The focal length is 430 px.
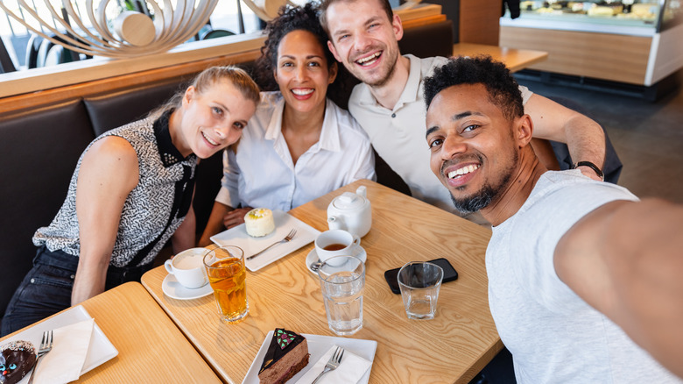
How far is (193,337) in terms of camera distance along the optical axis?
104 cm

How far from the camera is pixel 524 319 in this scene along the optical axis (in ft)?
2.62

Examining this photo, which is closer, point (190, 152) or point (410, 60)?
point (190, 152)

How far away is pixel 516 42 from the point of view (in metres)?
5.97

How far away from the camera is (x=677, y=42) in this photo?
486 cm

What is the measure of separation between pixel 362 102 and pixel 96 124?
116 centimetres

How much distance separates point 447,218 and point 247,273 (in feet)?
2.26

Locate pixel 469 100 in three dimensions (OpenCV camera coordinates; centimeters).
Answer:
(31, -22, 105)

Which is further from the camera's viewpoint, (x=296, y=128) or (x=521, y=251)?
(x=296, y=128)

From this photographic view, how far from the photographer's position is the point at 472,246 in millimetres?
1317

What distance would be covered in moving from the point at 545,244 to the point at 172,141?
1364 mm

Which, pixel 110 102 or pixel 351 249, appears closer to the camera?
pixel 351 249

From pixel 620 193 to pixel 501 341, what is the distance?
534 millimetres

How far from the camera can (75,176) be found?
157 centimetres

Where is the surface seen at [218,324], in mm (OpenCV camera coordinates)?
(-308, 333, 1088)

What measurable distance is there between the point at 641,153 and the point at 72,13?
4356mm

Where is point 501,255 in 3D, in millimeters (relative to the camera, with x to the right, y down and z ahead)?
(313, 124, 849)

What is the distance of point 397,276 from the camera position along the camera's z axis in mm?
1171

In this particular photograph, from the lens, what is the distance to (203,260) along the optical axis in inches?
43.8

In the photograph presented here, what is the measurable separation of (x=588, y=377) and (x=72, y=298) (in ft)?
5.05

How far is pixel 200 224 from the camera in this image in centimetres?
231

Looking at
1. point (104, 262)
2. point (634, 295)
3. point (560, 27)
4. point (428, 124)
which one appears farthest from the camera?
point (560, 27)

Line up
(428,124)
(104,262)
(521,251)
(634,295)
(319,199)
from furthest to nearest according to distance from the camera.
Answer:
(319,199), (104,262), (428,124), (521,251), (634,295)
